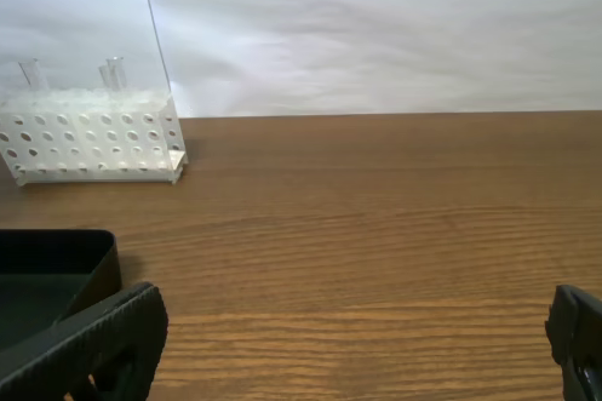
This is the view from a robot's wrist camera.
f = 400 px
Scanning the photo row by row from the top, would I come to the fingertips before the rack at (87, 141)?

no

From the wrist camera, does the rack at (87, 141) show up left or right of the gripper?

left

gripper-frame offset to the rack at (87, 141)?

left: 0.298 m, down: 0.086 m, forward: 0.323 m

